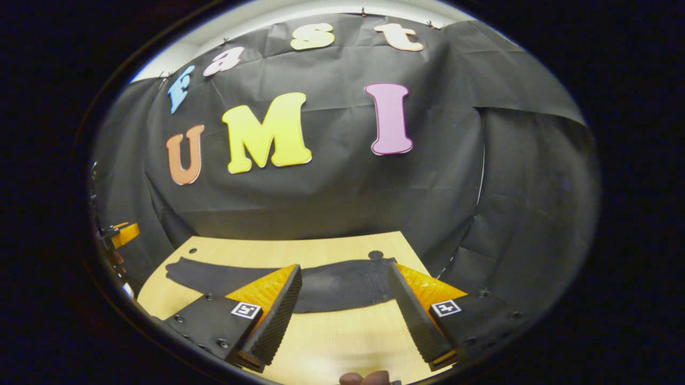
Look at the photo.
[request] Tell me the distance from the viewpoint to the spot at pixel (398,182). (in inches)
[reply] ~25.0 in
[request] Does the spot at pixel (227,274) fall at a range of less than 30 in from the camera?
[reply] yes
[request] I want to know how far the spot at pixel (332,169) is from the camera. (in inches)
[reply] ~22.8 in
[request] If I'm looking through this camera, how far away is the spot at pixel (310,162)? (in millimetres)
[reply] ~573 mm
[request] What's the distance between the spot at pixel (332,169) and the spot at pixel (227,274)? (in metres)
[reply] ~0.553 m
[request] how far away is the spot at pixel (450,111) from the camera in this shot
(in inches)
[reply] ~21.1 in
